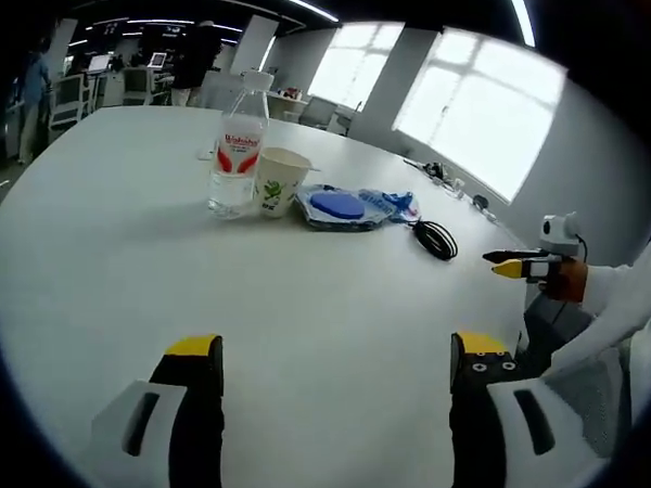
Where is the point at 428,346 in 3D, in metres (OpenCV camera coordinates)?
(0.111, 0.114, 0.215)

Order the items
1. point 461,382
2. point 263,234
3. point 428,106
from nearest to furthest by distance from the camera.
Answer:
point 461,382
point 263,234
point 428,106

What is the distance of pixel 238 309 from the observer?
0.581 ft

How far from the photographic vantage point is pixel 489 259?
320 mm

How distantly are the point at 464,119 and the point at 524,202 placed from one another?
110.4cm

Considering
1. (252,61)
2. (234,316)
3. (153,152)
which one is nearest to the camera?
(234,316)

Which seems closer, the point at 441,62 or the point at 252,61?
the point at 441,62

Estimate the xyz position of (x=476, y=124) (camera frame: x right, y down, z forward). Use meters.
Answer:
(1.593, -1.267, 1.779)

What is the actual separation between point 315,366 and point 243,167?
0.206m

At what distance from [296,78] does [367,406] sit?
222.51 inches

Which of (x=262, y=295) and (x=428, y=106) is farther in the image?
(x=428, y=106)

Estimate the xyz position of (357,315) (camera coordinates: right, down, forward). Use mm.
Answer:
(32, 72, 223)

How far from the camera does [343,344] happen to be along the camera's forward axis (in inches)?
7.42

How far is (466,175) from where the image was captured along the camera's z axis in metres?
1.962

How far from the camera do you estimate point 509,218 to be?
5.369ft

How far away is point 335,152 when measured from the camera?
2.540ft

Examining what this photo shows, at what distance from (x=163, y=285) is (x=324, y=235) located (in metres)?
0.217

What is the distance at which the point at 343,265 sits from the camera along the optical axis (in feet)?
0.921

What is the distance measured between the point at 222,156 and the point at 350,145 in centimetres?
93.6

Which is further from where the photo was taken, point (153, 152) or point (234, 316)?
point (153, 152)

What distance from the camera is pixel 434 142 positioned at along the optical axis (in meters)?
2.229

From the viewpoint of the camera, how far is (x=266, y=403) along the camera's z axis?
0.407 ft

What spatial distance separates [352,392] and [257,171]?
0.857 feet
